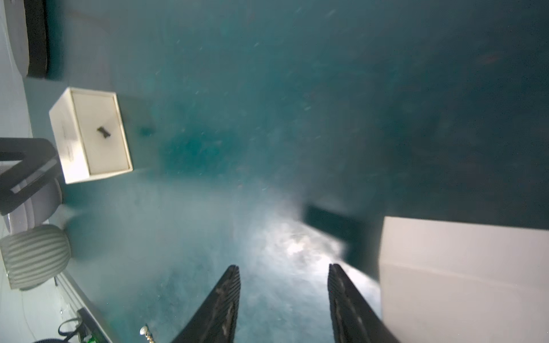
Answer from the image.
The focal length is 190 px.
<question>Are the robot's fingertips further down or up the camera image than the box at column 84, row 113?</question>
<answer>The robot's fingertips are further down in the camera image.</answer>
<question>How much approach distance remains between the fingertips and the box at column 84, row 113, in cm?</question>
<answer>Roughly 13.4 cm ahead of the tips.</answer>
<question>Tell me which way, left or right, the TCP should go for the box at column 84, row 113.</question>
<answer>Should be left.</answer>
